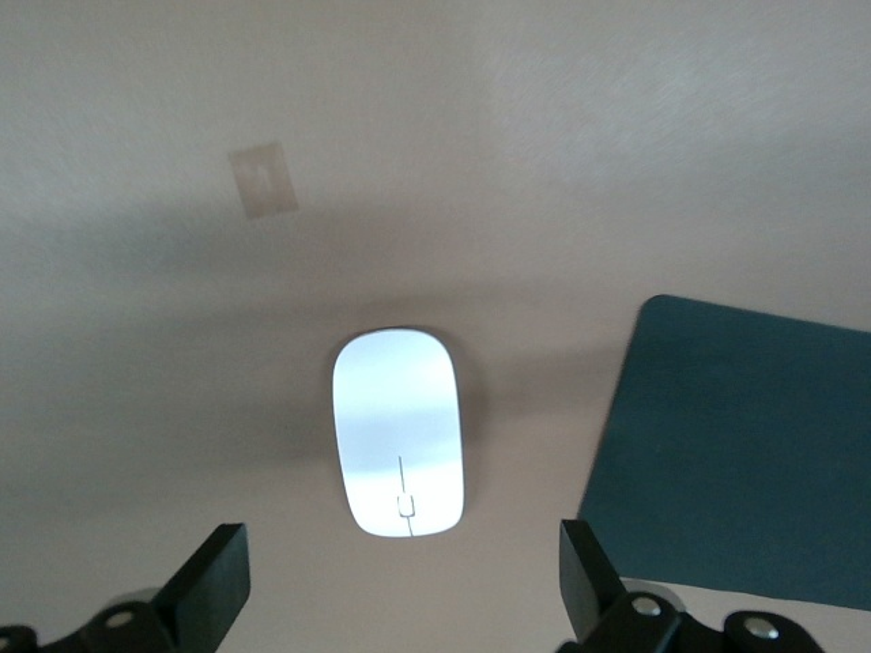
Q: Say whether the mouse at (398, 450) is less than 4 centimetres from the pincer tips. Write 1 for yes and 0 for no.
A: 0
